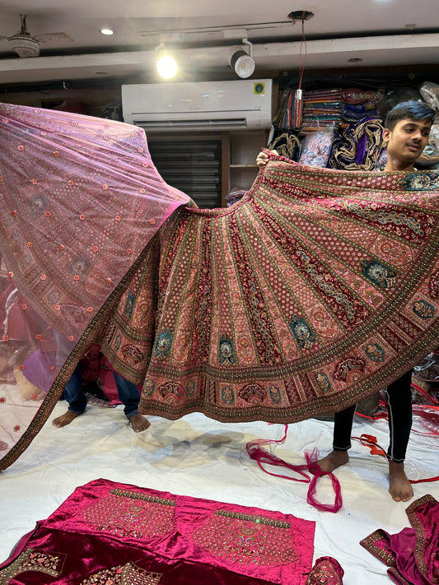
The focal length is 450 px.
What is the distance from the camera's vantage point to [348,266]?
174 centimetres

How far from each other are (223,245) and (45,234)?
2.45 feet

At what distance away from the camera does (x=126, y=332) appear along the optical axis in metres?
2.00

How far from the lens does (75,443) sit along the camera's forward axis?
7.47 ft

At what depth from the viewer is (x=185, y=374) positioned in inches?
75.8

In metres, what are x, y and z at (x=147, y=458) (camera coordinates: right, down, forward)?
(-0.34, 0.79, 2.15)

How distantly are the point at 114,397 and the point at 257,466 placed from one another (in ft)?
3.52

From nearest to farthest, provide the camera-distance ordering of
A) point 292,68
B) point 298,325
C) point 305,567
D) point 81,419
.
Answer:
point 305,567, point 298,325, point 81,419, point 292,68

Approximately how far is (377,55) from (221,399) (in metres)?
2.79

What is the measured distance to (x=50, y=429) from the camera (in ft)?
7.93

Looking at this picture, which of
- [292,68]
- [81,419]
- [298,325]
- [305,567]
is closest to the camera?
[305,567]

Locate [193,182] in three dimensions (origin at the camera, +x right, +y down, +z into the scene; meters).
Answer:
(-0.23, -0.99, 4.08)

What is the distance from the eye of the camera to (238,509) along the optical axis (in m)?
1.77

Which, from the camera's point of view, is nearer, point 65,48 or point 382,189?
point 382,189

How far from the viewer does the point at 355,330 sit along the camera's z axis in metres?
1.72

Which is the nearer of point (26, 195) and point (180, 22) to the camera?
point (26, 195)

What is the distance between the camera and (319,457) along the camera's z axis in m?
2.18

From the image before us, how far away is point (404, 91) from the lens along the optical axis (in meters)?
3.42

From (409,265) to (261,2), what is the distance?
191 centimetres

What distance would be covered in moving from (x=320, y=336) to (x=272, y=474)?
0.72 metres

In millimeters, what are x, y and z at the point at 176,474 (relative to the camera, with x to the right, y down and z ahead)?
(-192, 814, 2033)

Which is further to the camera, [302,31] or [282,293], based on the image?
[302,31]

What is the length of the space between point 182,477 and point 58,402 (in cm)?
113
